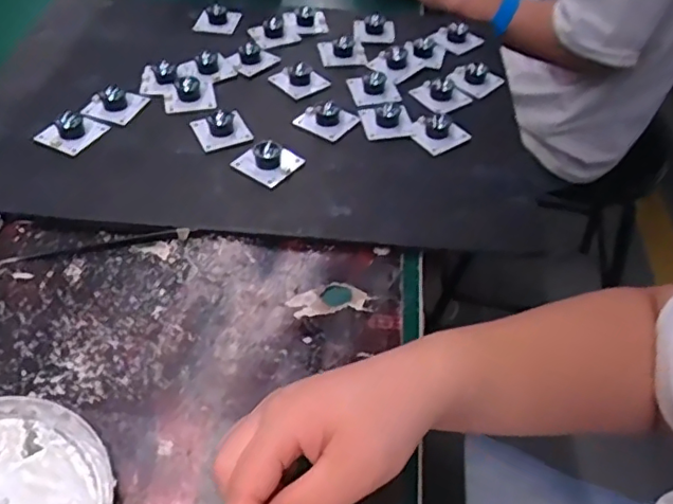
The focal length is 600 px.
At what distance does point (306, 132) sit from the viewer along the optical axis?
52.0 centimetres

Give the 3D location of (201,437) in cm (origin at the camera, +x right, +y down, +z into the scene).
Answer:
(-7.5, 10.4, 33.6)

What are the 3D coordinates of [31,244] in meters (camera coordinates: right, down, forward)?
(-0.216, -0.006, 0.427)

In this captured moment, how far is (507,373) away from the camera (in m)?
0.299

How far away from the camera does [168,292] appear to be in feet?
1.324

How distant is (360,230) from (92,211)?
0.647 ft

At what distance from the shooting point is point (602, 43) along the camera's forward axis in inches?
26.76

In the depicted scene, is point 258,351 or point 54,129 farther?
point 54,129

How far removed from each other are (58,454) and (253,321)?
133mm

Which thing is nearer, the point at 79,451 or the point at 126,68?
the point at 79,451

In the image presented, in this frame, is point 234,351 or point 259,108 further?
point 259,108

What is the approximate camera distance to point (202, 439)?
1.100ft

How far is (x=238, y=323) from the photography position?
15.33 inches

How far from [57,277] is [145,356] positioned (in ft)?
0.306

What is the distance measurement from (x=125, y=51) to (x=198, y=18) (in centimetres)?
9.9

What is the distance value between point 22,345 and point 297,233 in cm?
19.2

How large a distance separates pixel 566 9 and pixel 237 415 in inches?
23.54

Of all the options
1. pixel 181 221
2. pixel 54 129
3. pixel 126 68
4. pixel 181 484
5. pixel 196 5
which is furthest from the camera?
pixel 196 5

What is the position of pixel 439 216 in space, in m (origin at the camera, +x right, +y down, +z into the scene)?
(0.079, -0.027, 0.460)

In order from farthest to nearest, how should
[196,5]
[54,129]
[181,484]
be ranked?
[196,5]
[54,129]
[181,484]

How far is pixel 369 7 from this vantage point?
725 millimetres

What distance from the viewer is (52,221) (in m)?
0.438

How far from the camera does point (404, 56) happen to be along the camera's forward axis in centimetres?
59.4
